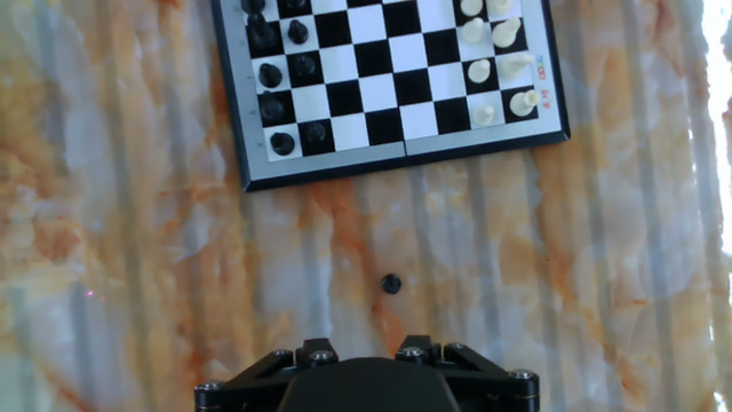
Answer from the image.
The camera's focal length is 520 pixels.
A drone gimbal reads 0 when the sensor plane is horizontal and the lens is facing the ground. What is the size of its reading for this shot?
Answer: 1 degree
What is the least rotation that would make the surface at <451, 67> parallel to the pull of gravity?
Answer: 89 degrees
